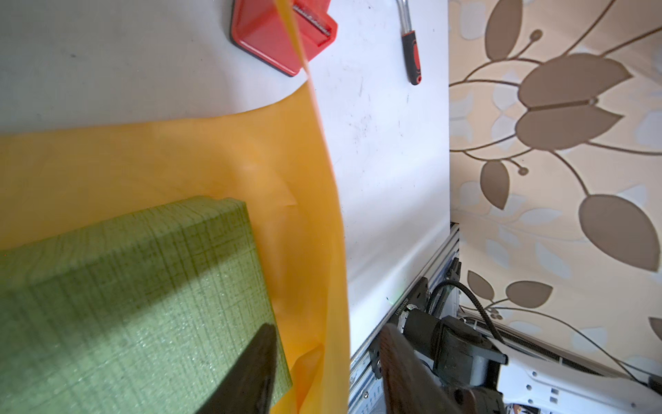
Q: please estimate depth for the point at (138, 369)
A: Approx. 0.100 m
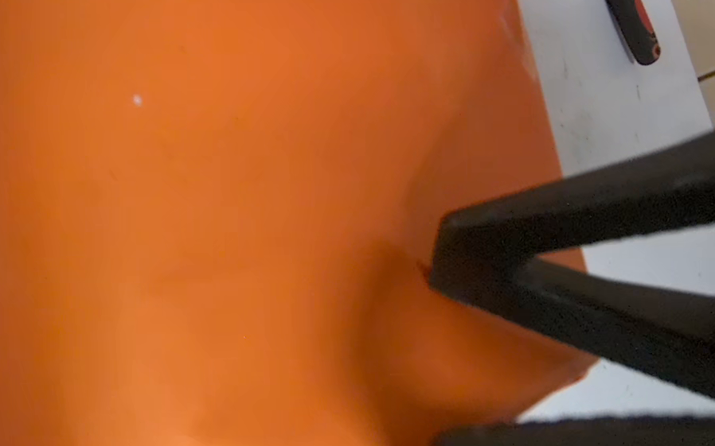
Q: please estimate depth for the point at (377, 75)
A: Approx. 0.098 m
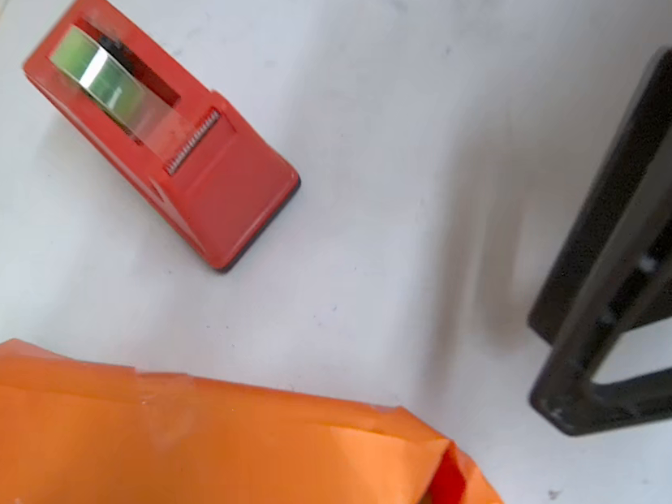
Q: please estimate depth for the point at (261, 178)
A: Approx. 0.262 m
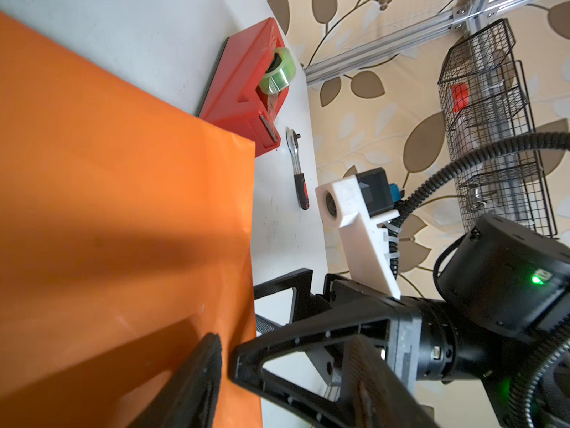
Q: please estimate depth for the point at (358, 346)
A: Approx. 0.085 m
